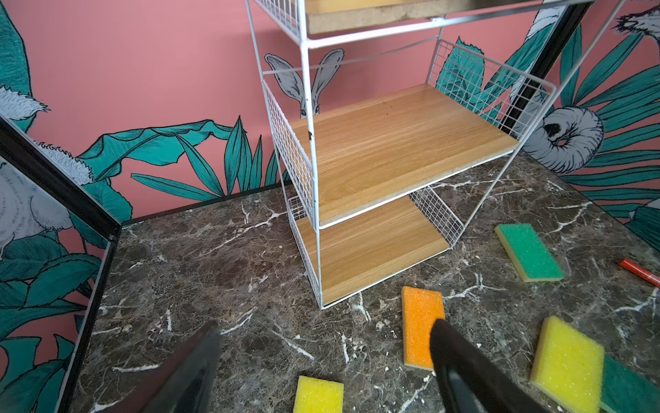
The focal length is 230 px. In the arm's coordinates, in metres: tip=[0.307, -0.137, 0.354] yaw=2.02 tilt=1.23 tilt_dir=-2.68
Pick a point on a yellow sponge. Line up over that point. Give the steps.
Yellow sponge: pixel (319, 394)
Spot straight below the gripper: (325, 407)
Error right in the image ≈ -0.008 m
Error up in the image ≈ 0.012 m
Image right, in the arm's axes = (cos(yaw), sin(yaw)) = (cos(2.02), sin(2.02)) = (-0.434, 0.901)
Image up, in the arm's axes = (-sin(yaw), cos(yaw)) = (-0.901, -0.434)
Move = error right × image right + error up × image up = -0.008 × (-0.434, 0.901) + 0.012 × (-0.901, -0.434) = (-0.007, -0.012) m
Goal = tip + move = (0.307, -0.137) + (-0.007, -0.012) = (0.300, -0.149) m
Distance to move = √((-0.007)² + (-0.012)²) = 0.014 m
Lined up before the move (within 0.02 m)? 0.014 < 0.02, so yes
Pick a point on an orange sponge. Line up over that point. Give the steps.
Orange sponge: pixel (422, 306)
Spot straight below the gripper: (325, 407)
Error right in the image ≈ 0.174 m
Error up in the image ≈ 0.125 m
Image right, in the arm's axes = (cos(yaw), sin(yaw)) = (cos(2.02), sin(2.02)) = (-0.434, 0.901)
Image up, in the arm's axes = (-sin(yaw), cos(yaw)) = (-0.901, -0.434)
Move = error right × image right + error up × image up = 0.174 × (-0.434, 0.901) + 0.125 × (-0.901, -0.434) = (-0.188, 0.103) m
Goal = tip + move = (0.307, -0.137) + (-0.188, 0.103) = (0.119, -0.034) m
Distance to move = √((-0.188)² + 0.103²) = 0.214 m
Lined up before the move (within 0.02 m)? 0.214 ≥ 0.02, so no
